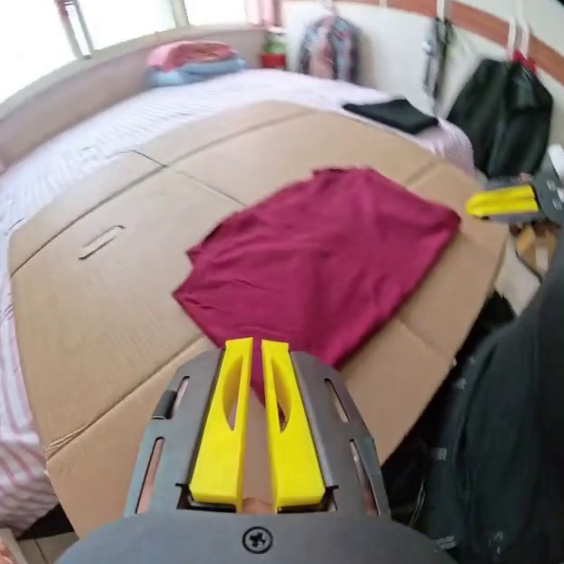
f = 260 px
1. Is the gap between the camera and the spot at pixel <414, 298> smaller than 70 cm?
yes
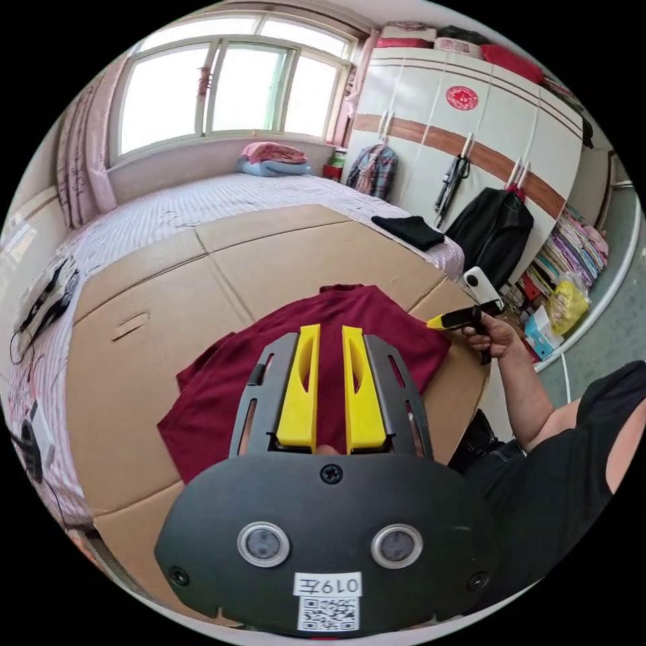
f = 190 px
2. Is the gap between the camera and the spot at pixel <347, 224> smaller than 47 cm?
no
